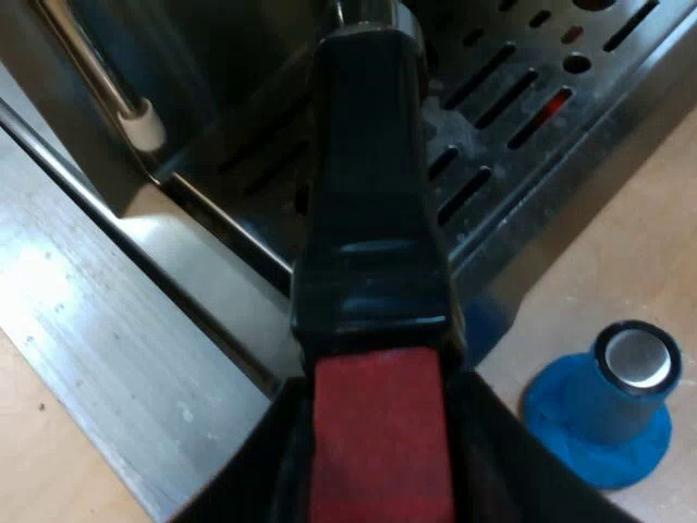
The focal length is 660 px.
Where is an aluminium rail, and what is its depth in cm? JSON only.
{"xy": [101, 362], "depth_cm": 23.3}
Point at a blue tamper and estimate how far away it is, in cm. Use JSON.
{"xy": [610, 409], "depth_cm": 20.0}
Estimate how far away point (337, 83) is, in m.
0.132
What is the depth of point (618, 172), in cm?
25.8
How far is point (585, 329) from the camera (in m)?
0.271
